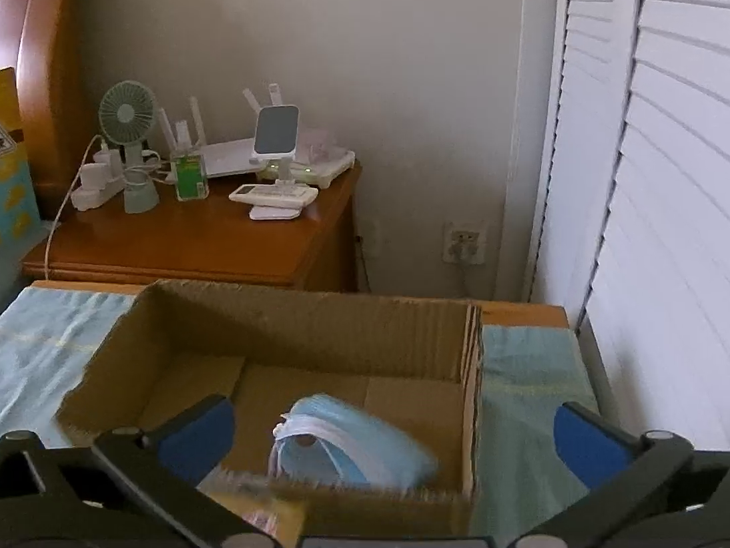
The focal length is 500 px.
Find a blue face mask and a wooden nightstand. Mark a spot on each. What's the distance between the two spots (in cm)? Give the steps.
Blue face mask: at (347, 448), depth ~ 24.7 cm
Wooden nightstand: at (200, 244), depth ~ 64.0 cm
Gap in the image plane ~ 27.9 cm
Depth gap = 64.0 - 24.7 = 39.3 cm
Distance = sqrt(gap in the image plane**2 + depth gap**2) = sqrt(27.9**2 + 39.3**2) = 48.2 cm
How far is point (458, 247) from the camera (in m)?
1.001
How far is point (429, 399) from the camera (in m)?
0.322
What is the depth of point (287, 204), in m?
0.693
